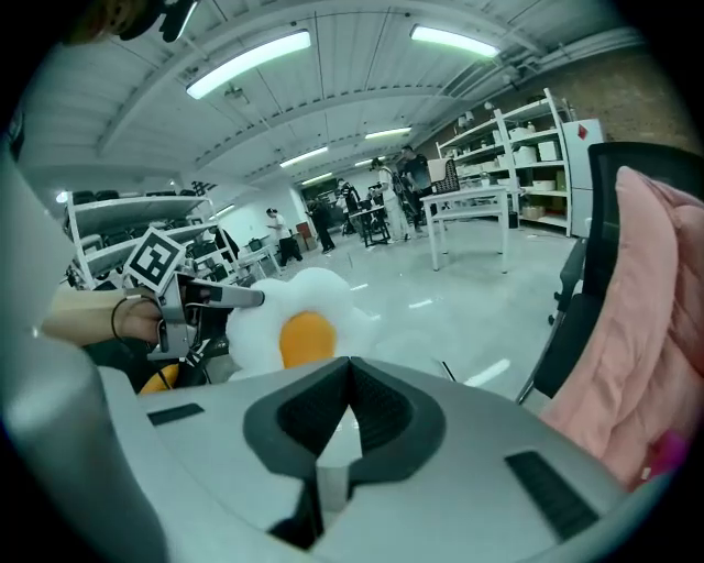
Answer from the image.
distant one of the spot at pixel (406, 253), the spot at pixel (475, 366):
The spot at pixel (406, 253).
real distance the spot at pixel (406, 253) to the spot at pixel (398, 224):
0.90 metres.
farther target (the spot at pixel (446, 345), the spot at pixel (438, 285)):
The spot at pixel (438, 285).
